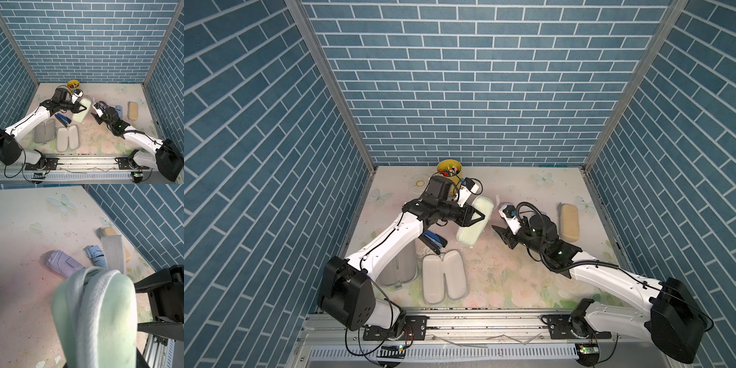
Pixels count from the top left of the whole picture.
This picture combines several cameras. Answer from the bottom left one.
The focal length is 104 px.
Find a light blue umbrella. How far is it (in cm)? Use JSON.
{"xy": [97, 258], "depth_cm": 38.3}
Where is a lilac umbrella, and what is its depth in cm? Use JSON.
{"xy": [63, 264], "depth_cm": 30.1}
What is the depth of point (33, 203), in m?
0.376
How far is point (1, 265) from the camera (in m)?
0.259
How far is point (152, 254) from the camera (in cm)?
64.6
